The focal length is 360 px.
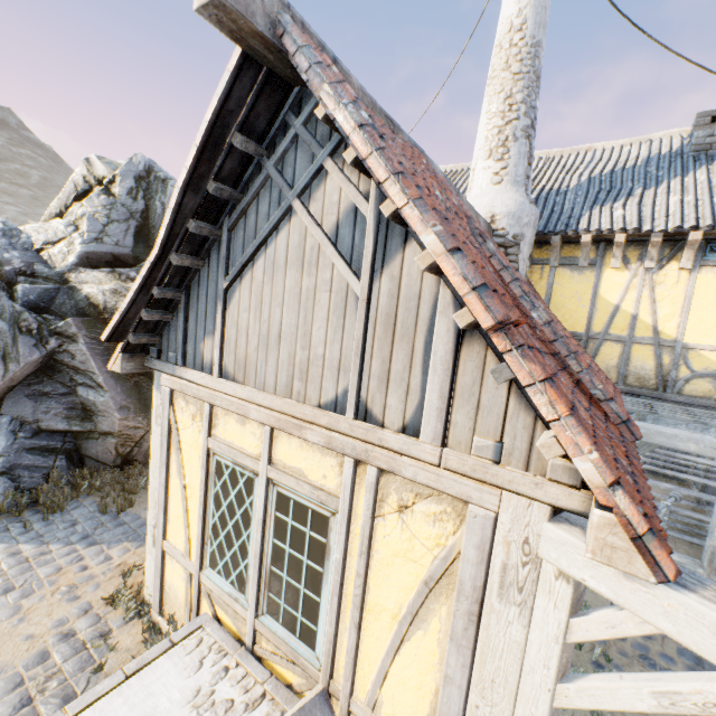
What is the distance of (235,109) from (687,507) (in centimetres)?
1256

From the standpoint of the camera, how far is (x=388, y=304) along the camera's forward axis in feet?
7.89

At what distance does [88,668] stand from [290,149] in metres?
5.39

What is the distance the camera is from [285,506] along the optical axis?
9.82ft

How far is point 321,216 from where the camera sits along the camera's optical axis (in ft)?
8.86

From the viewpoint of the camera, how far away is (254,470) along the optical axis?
315 cm

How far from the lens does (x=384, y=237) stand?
2404mm

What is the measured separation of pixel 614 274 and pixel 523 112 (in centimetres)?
355

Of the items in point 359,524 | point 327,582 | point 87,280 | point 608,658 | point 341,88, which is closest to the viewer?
point 341,88

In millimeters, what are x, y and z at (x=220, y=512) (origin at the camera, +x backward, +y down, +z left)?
(-3506, 1517, 1342)

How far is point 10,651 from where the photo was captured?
3.75m

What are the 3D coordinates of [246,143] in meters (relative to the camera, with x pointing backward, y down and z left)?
(-2.80, -1.68, 0.87)

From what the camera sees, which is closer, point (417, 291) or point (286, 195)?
point (417, 291)

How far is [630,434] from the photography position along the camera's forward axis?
3.27 metres

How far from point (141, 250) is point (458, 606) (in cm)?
911

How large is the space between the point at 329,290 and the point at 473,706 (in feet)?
9.20

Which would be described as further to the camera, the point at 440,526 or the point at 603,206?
the point at 603,206

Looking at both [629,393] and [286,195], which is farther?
[629,393]

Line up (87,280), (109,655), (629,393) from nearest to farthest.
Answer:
(109,655)
(629,393)
(87,280)

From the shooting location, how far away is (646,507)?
1813 mm

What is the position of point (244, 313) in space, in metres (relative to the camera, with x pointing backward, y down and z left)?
(-3.24, -0.40, 1.03)

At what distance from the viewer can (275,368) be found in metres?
3.04

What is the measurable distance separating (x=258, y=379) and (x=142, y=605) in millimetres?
3610
